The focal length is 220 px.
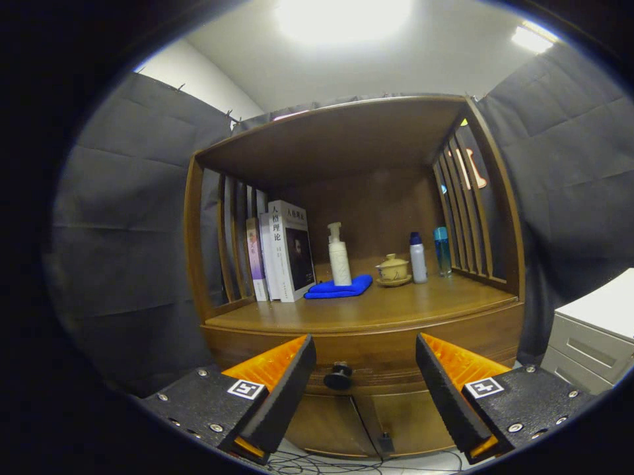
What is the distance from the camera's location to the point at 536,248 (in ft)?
1.894

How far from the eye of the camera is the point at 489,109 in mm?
702

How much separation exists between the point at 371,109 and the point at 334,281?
18.28 inches

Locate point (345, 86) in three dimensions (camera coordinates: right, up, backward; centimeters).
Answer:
(19.5, 210.4, -199.5)

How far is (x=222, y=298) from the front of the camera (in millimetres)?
945

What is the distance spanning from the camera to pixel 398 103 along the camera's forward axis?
28.2 centimetres

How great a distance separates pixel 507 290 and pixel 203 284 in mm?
522

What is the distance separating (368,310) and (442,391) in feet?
0.859

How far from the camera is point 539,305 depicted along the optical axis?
1.679ft

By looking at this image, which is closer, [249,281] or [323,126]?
[323,126]

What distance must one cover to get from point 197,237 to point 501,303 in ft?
1.728

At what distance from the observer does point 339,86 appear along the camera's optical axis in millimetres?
2019

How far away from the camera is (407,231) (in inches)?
23.87

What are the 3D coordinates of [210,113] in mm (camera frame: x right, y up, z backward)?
(-872, 1049, -1202)

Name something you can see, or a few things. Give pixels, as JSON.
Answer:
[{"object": "white ceiling", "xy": [411, 59]}, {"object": "grey filing cabinet", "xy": [596, 349]}]

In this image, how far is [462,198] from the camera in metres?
0.377

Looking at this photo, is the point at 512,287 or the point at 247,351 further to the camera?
the point at 247,351
